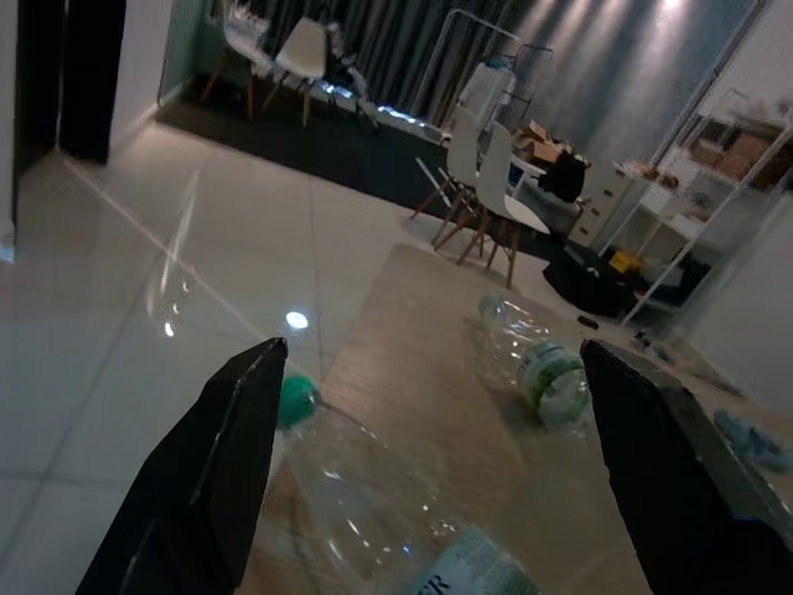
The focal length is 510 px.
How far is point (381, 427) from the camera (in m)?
0.37
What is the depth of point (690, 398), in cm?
8.3
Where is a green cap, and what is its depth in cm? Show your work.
Location: (301, 397)
Edge pixels: (296, 422), (303, 376)
Apparent size = √((303 − 296)² + (422 − 376)²) = 47 px
Physical size ≈ 2.9 cm
Distance = focal length × physical size ÷ apparent size = 510 × 2.9 ÷ 47 = 31.5 cm
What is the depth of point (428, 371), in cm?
45.9
